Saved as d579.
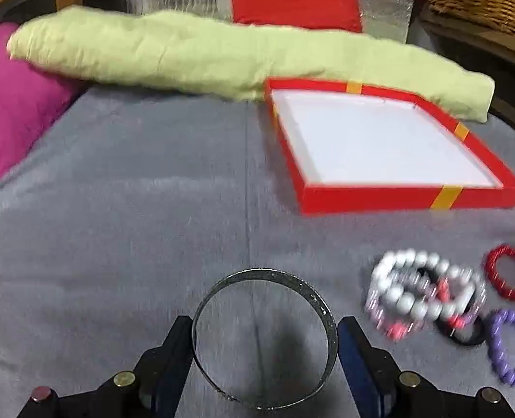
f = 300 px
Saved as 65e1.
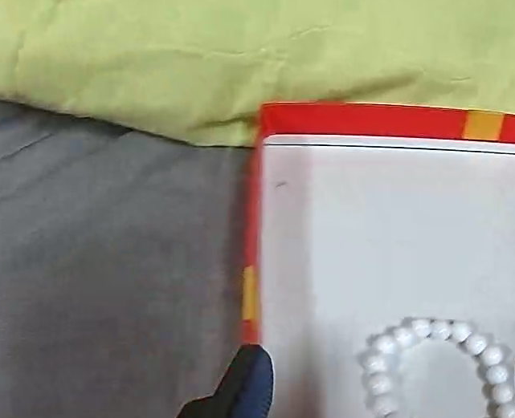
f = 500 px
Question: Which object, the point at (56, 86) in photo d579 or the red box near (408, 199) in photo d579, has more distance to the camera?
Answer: The point at (56, 86) in photo d579

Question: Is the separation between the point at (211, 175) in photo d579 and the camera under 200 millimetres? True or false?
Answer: False

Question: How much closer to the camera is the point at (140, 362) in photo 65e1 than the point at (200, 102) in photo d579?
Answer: 198 millimetres

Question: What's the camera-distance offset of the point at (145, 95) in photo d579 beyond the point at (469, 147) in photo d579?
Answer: 114 millimetres

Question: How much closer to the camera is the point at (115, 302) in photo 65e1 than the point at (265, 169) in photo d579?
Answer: 44 millimetres

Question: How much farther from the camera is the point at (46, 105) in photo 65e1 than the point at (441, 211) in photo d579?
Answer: 49 millimetres

